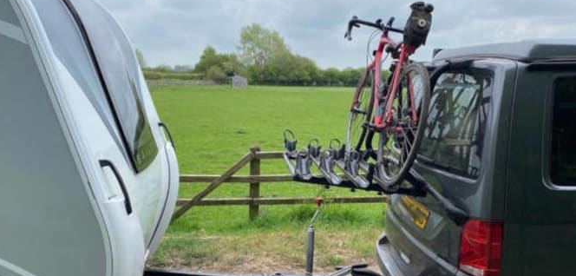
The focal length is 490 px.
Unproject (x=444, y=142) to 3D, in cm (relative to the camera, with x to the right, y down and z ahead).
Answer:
(92, 3, 290)

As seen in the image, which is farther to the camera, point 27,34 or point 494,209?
point 494,209

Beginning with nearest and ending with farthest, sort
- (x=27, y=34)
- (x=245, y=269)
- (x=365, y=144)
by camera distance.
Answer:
(x=27, y=34)
(x=365, y=144)
(x=245, y=269)

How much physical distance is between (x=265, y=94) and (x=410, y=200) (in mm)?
46533

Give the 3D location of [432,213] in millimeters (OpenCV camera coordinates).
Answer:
(841, 437, 2867)

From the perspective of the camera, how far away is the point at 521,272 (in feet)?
8.07

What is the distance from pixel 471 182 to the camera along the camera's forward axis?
8.27 ft

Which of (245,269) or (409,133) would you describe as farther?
(245,269)

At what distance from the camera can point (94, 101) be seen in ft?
7.02

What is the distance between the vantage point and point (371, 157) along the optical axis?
4025 millimetres

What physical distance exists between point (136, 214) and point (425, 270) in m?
1.70

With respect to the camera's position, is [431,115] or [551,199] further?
[431,115]

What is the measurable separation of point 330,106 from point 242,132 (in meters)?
18.1

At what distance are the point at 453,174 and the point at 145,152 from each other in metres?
1.75

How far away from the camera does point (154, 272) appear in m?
3.30

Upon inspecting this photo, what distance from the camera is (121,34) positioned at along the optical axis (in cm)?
349

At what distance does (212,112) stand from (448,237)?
3316 cm

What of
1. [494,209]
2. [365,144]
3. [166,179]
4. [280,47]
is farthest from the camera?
[280,47]

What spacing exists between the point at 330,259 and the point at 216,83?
1749 inches

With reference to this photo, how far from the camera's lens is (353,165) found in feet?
10.9

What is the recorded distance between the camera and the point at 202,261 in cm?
527

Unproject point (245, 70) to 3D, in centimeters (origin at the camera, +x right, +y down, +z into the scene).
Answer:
(-415, -650, 4760)

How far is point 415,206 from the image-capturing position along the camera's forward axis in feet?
10.3
